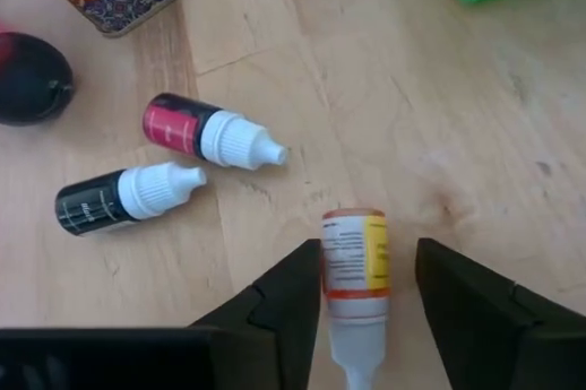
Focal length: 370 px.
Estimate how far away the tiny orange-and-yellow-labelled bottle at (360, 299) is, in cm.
10.1
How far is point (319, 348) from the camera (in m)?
0.11
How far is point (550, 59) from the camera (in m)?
0.11
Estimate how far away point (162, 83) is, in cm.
14.2
